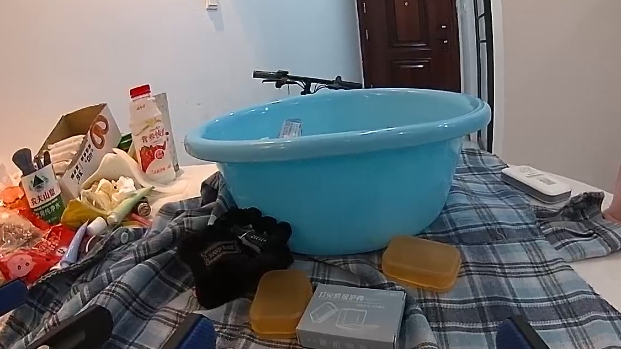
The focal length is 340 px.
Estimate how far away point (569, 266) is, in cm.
24.7
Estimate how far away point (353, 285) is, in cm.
25.8
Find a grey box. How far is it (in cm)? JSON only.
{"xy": [345, 320], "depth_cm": 20.6}
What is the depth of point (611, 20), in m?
1.004
